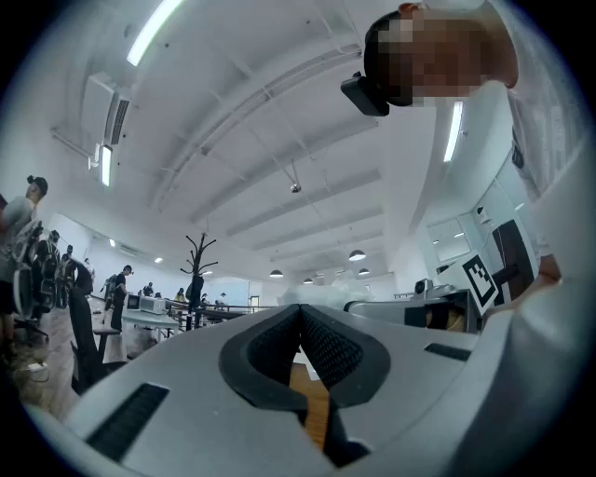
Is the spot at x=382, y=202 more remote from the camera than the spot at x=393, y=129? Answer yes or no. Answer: Yes.
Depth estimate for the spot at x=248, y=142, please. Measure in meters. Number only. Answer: 2.47
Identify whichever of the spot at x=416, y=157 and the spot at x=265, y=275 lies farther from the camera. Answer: spot at x=265, y=275
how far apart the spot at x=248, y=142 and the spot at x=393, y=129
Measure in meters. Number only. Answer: 2.79
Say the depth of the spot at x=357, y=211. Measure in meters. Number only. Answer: 4.81
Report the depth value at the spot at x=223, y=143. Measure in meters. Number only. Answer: 2.36
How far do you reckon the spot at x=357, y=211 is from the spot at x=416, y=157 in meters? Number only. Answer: 3.20
